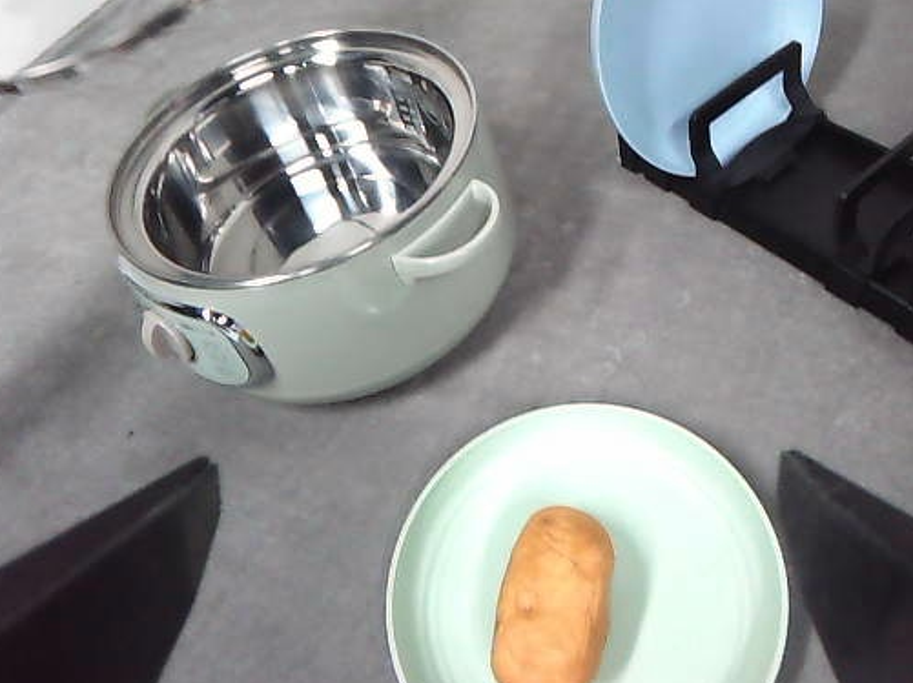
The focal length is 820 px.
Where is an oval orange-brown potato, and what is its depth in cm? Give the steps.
Pixel: (553, 603)
Endpoints: (497, 598), (608, 610)
Size in the image = √((608 − 497)² + (610 − 598)²) = 112 px
Real size ≈ 5.2 cm
Depth = focal length × real size / size in the image = 820 × 5.2 / 112 = 38.1 cm
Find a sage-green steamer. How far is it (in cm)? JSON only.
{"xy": [338, 286], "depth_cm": 44.4}
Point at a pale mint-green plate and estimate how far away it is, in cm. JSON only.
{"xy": [700, 541], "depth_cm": 43.1}
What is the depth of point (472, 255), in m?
0.459
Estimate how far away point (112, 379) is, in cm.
59.7
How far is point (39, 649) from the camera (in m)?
0.081
